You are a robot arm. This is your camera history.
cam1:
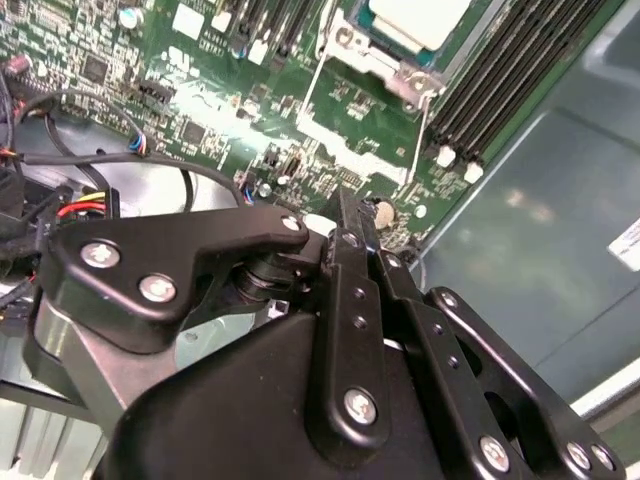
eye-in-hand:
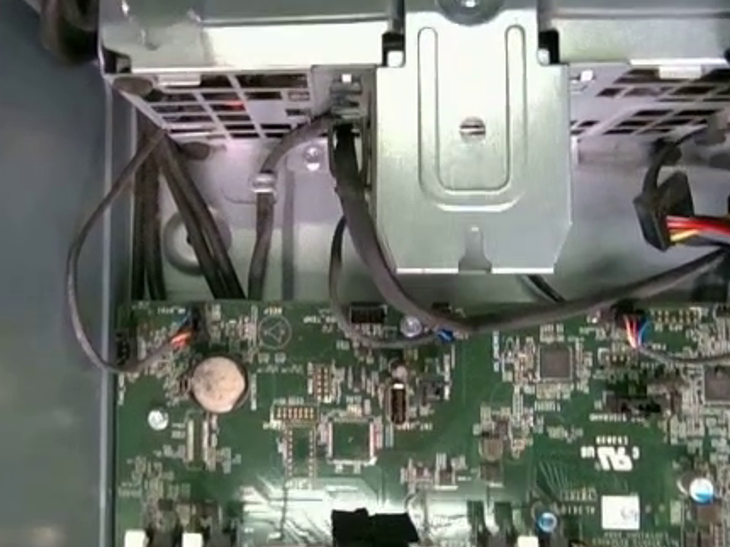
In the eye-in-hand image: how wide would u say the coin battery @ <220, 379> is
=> 2.1 centimeters.
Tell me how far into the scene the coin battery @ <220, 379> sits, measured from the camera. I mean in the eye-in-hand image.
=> 24.5 centimeters.
